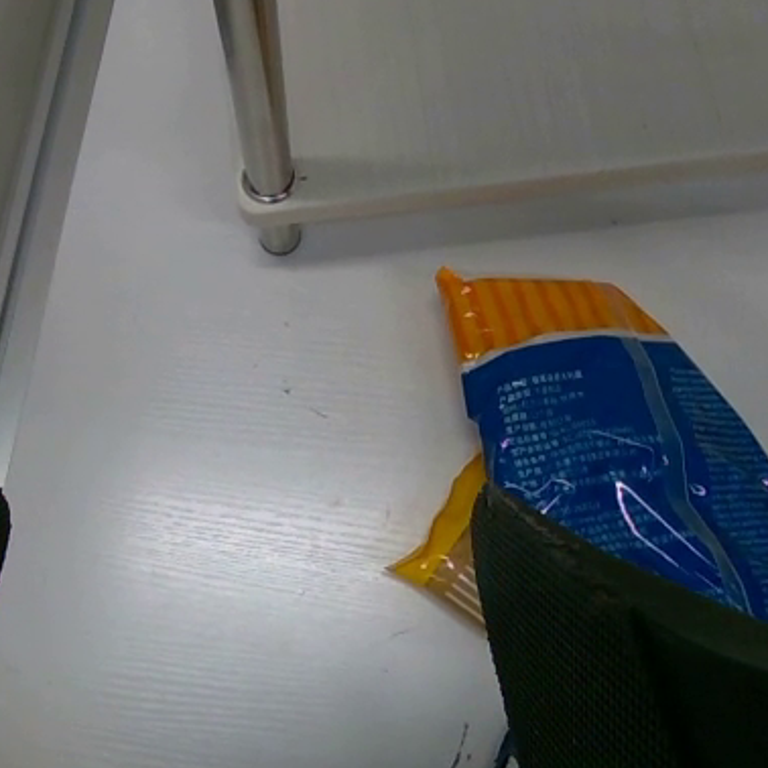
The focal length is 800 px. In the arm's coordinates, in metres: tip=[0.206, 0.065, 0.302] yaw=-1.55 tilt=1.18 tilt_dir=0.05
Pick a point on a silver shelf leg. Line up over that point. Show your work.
Silver shelf leg: pixel (254, 61)
Spot straight below the gripper: (299, 597)
Gap right in the picture ≈ -0.011 m
Gap up in the picture ≈ 0.203 m
Picture right, in the arm's axes = (cos(yaw), sin(yaw)) = (cos(-1.55), sin(-1.55)) = (0.021, -1.000)
Picture up, in the arm's axes = (-sin(yaw), cos(yaw)) = (1.000, 0.021)
Move = gap right × picture right + gap up × picture up = -0.011 × (0.021, -1.000) + 0.203 × (1.000, 0.021) = (0.203, 0.015) m
New position = tip + move = (0.206, 0.065) + (0.203, 0.015) = (0.409, 0.080) m
Length of the move = √(0.203² + 0.015²) = 0.204 m
Already lined up (within 0.02 m)? 0.204 ≥ 0.02, so no
